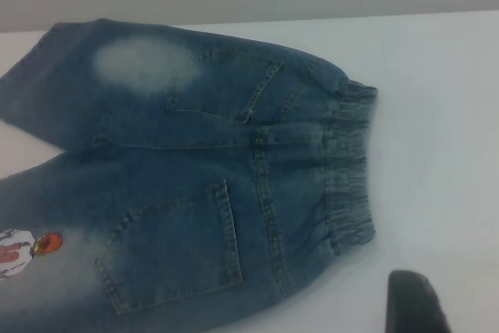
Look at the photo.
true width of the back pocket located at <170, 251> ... 134 mm.
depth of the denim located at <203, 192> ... 563 mm.
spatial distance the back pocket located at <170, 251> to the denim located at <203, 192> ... 71 mm.
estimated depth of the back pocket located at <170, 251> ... 525 mm.
